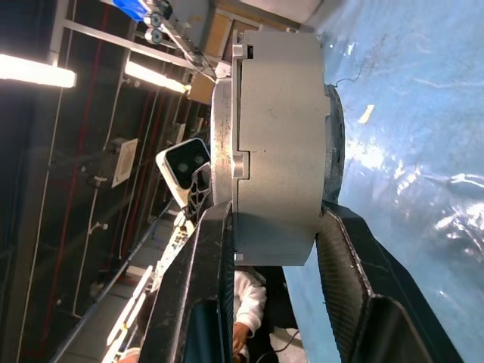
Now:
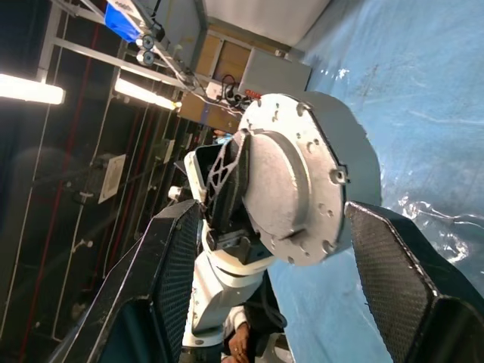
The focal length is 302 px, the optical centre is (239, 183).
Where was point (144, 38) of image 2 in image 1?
[152, 16]
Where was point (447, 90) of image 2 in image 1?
[451, 54]
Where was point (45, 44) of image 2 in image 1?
[55, 27]
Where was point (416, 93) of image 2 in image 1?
[421, 60]
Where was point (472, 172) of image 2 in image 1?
[470, 133]
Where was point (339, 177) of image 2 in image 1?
moved
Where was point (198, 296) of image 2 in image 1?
hidden
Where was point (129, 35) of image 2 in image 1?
[137, 14]
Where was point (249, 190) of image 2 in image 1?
hidden
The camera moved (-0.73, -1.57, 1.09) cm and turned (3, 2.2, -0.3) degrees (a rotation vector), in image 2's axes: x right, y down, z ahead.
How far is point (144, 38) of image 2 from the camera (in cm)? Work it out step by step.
Same point in image 1: (152, 16)
Lens distortion: small
Without the rotation = (152, 16) rotated by (-3, -2.2, 0.3) degrees = (143, 34)
Disparity in y = 34 - 38 = -4 px, too small to triangulate
Depth: about 64.9 cm
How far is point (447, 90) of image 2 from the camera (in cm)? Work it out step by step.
Same point in image 1: (451, 54)
Lens distortion: small
Without the rotation = (451, 54) rotated by (-3, -2.2, 0.3) degrees = (431, 76)
Disparity in x = 431 - 447 = -16 px
Pixels from centre = 431 - 239 = 192 px
Depth = (focal length * move right - pixels from centre * move ahead) / disparity = (302 * (-0.73) - 192 * 1.09) / (-16) = (-220.46 - 209.28) / (-16) = -429.74 / (-16) = 26.9 cm
